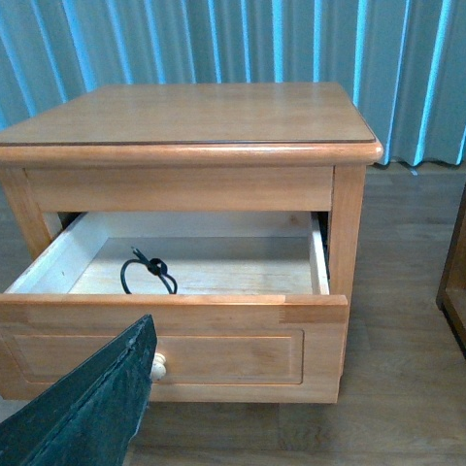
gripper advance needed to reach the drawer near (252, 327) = 0.19 m
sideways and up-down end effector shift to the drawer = 0.03 m left and 0.18 m down
